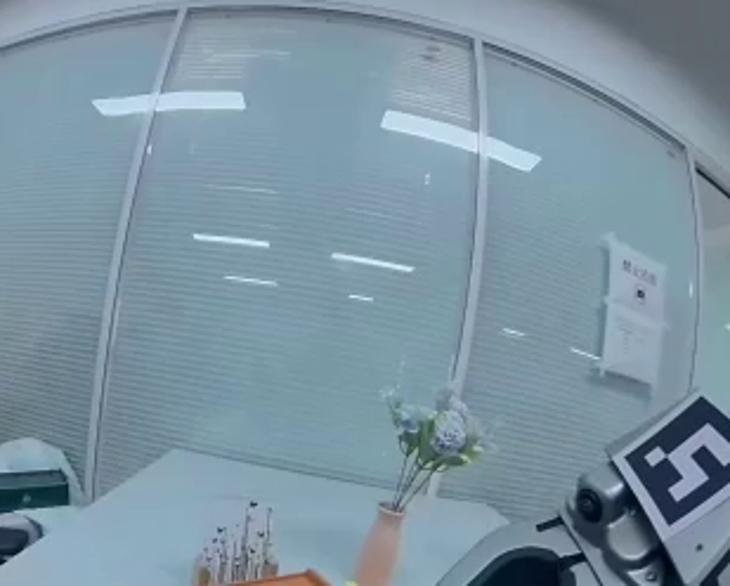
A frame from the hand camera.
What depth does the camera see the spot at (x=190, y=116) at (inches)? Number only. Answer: 45.6
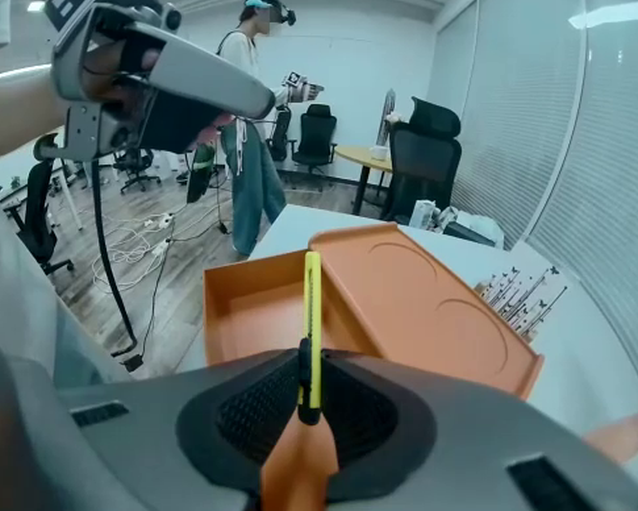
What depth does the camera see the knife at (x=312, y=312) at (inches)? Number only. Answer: 4.7
